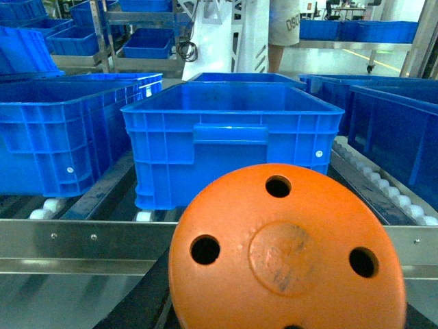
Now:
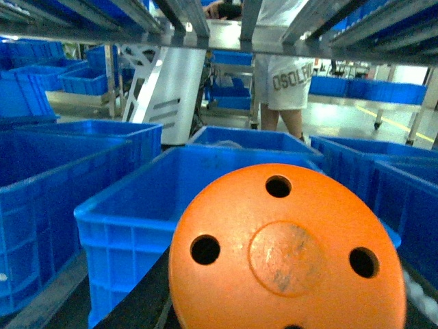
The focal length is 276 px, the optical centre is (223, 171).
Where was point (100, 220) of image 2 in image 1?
[140, 111]
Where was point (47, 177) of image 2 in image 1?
[87, 100]
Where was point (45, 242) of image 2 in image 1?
[92, 150]
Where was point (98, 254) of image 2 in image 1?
[140, 138]
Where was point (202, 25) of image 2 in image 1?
out of view
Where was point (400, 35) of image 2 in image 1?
out of view
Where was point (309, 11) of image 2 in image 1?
out of view
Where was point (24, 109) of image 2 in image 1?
[32, 65]
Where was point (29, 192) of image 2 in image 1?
[79, 108]
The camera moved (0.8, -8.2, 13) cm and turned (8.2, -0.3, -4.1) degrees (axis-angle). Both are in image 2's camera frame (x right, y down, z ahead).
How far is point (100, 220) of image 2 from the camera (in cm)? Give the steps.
In image 1: (140, 111)
Lens distortion: small
With the camera's turn undone = (140, 111) rotated by (-8.2, 0.3, 4.1) degrees = (146, 146)
Shift in y = 146 - 220 = -74 px
Pixels from centre = 146 - 171 = -25 px
Depth = (focal length * move down - pixels from centre * move ahead) / shift = (276 * (-8.2) - (-25) * 13) / (-74) = (-2263.2 - (-325)) / (-74) = -1938.2 / (-74) = 26.2 cm
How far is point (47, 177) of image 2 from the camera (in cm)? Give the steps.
In image 1: (87, 100)
Lens distortion: small
With the camera's turn undone = (87, 100) rotated by (-8.2, 0.3, 4.1) degrees = (96, 132)
Shift in x = 96 - 47 = 49 px
Pixels from centre = 96 - 223 = -127 px
Depth = (focal length * move right - pixels from centre * move ahead) / shift = (276 * 0.8 - (-127) * 13) / 49 = (220.8 - (-1651)) / 49 = 1871.8 / 49 = 38.2 cm
